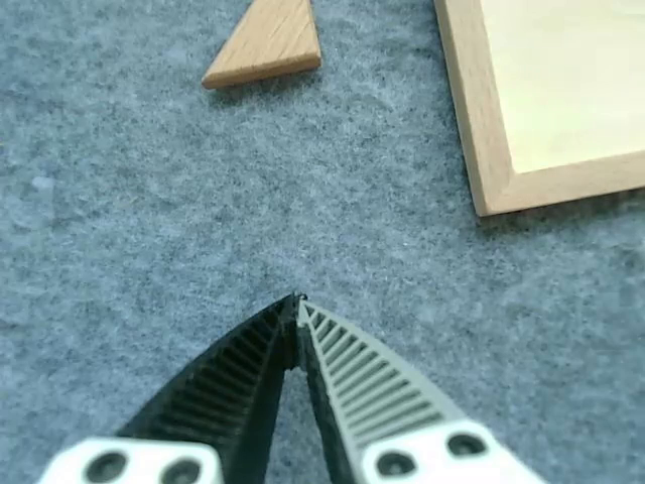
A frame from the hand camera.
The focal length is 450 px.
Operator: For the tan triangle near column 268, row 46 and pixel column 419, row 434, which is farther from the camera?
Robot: tan triangle near column 268, row 46
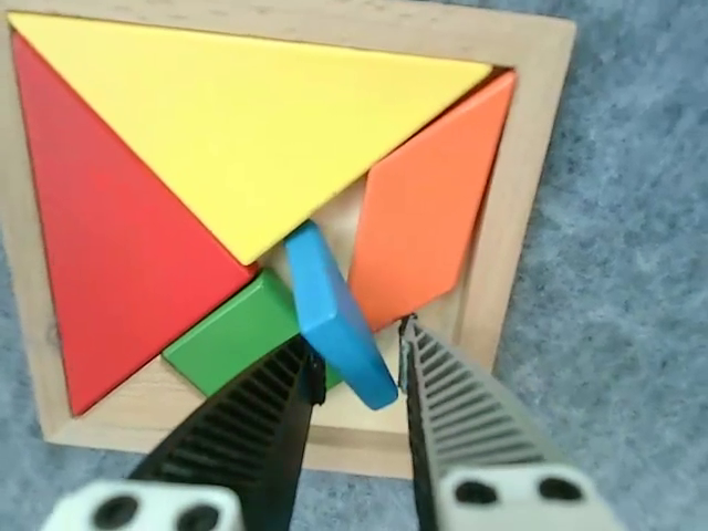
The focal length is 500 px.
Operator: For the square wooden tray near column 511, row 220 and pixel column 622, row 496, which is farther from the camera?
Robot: pixel column 622, row 496
